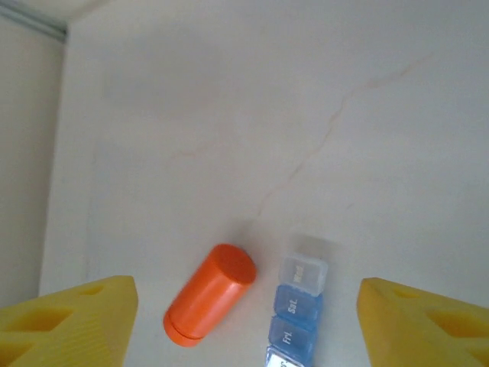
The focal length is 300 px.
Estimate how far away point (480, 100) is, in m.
0.211
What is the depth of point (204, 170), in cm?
37.0
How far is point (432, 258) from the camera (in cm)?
22.0
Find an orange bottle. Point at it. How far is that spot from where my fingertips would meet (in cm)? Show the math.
Where the fingertips would meet: pixel (247, 290), depth ≈ 9.4 cm
Orange bottle: pixel (226, 273), depth ≈ 27.9 cm
Forward = object depth - fingertip depth = 27.9 - 9.4 = 18.5 cm
Right of the fingertips ≈ -1.7 cm
Down from the fingertips ≈ 5.0 cm
Distance = √(forward² + right² + down²) = √(18.5² + (-1.7)² + 5.0²) = 19.2 cm
